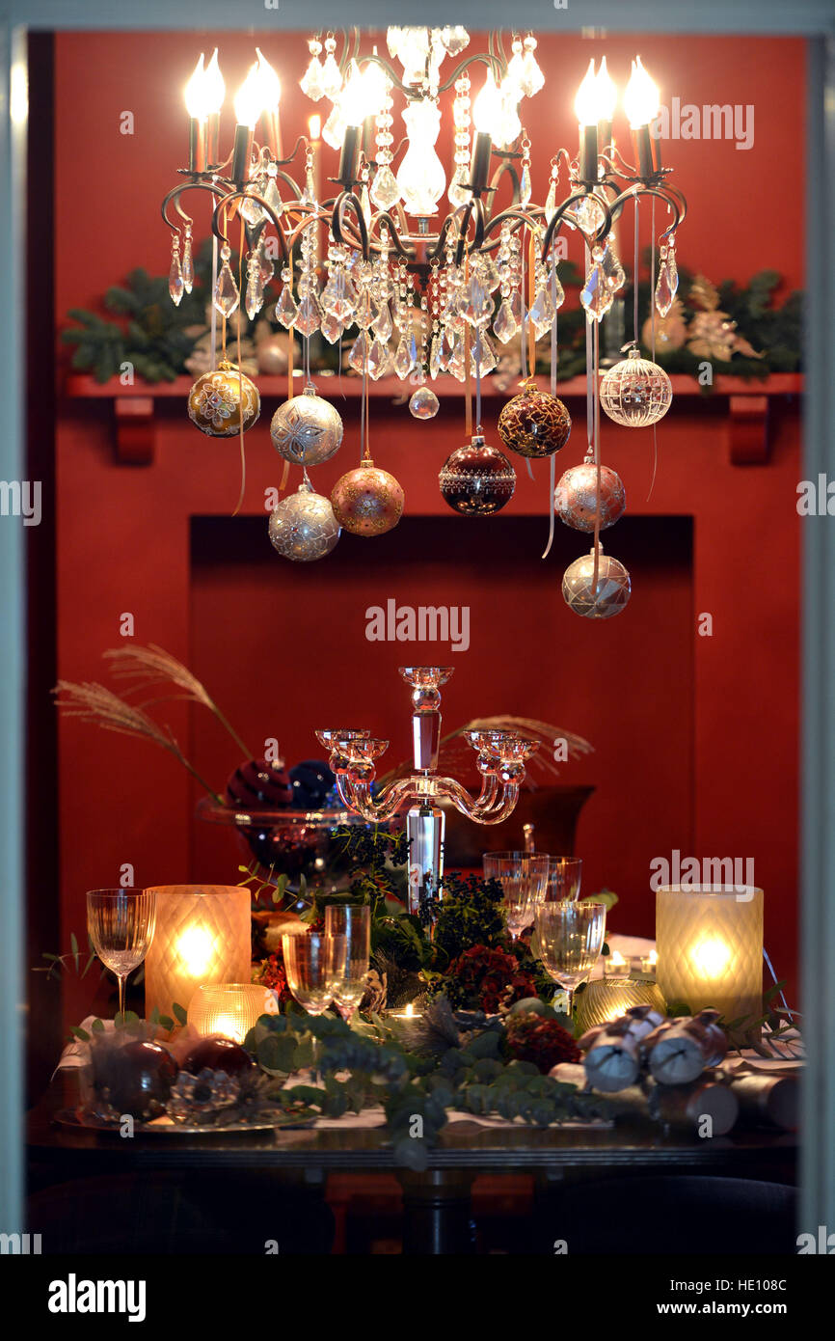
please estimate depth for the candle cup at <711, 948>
Approx. 2.26 meters
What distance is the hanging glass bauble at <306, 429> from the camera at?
Approx. 2.53 meters
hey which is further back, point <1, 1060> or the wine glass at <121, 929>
The wine glass at <121, 929>
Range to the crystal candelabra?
Approx. 2.40 meters
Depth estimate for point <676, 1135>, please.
Approx. 1.98 meters
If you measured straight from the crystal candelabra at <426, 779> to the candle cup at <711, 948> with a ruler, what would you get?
Approx. 0.39 meters
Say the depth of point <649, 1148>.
Approx. 1.96 meters
